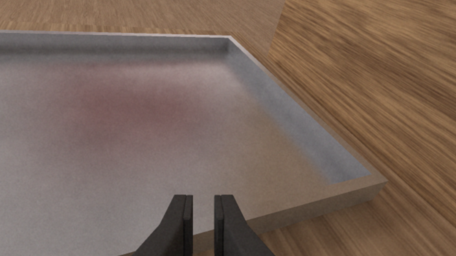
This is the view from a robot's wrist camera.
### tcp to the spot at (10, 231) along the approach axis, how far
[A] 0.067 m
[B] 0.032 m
[B]

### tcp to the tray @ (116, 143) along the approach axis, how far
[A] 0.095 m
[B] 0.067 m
[A]

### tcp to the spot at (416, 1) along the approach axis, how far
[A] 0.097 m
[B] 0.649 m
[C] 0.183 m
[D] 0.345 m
[C]

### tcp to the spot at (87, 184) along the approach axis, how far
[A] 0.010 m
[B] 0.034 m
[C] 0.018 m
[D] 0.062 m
[D]

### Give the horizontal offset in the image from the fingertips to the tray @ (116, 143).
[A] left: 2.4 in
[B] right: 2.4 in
[A]

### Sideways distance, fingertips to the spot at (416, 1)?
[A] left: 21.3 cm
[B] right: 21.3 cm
[B]

